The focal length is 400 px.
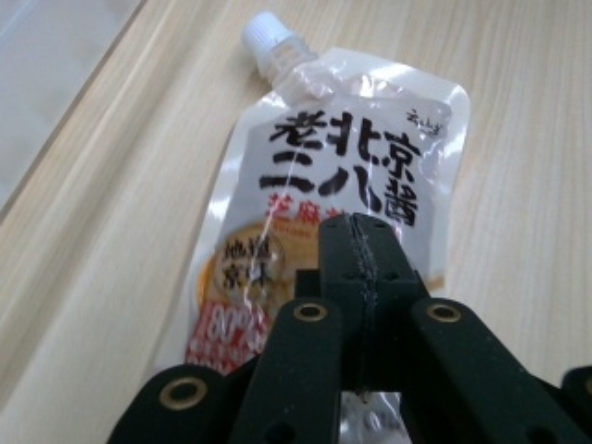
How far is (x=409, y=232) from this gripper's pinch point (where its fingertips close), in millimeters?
39

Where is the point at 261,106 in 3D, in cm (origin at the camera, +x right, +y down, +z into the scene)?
(-1.3, -4.6, 16.1)

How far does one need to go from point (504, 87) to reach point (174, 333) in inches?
7.19

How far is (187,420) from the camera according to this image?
51mm

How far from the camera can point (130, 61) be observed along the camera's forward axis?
0.566 ft

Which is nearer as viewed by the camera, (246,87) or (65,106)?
(65,106)

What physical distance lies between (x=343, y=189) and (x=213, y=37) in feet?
0.324

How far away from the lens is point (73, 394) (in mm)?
127

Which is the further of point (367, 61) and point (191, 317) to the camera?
point (367, 61)

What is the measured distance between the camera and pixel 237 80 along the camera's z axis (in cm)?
17.5

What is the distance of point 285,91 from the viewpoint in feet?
0.523

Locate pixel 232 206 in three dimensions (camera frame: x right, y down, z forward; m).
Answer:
(-0.022, -0.005, 0.140)

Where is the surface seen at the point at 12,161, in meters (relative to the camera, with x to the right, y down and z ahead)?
(-0.091, -0.019, 0.134)

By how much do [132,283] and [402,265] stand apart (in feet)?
0.328

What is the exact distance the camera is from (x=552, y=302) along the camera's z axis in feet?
0.501

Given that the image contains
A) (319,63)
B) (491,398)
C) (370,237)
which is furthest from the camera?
(319,63)

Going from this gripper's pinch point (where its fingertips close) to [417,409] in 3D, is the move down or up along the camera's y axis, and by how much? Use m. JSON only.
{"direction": "down", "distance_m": 0.024}

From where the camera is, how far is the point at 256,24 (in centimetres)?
16.0

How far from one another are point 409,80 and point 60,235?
0.491 ft

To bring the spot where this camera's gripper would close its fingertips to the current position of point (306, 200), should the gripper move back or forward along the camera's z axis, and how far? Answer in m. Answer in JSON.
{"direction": "forward", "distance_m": 0.023}

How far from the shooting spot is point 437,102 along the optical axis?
0.560 feet

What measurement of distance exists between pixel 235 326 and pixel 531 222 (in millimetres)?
129

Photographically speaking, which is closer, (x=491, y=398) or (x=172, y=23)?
(x=491, y=398)

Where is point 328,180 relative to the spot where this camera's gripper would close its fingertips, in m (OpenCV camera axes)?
(-0.004, -0.022, 0.027)

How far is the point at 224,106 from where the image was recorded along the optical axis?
0.169m

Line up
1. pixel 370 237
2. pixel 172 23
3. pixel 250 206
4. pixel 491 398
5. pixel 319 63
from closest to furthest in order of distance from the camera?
pixel 491 398 → pixel 370 237 → pixel 250 206 → pixel 319 63 → pixel 172 23

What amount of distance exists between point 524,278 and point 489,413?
5.04 inches
